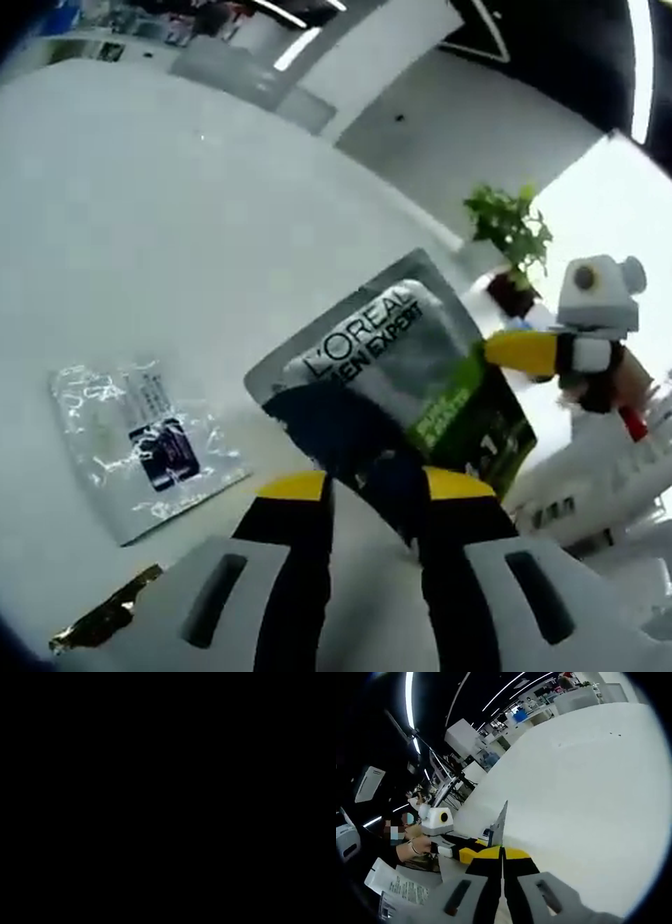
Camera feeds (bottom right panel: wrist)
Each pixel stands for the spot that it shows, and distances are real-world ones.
distance between pixel (485, 763) and pixel (559, 815) ... 374.8 cm
distance between pixel (458, 873) and pixel (537, 816) ... 24.7 cm
distance between pixel (543, 864) and pixel (513, 705) ... 573.4 cm
pixel (537, 816) camera depth ... 20.3 cm
depth at pixel (458, 873) ... 22.6 cm
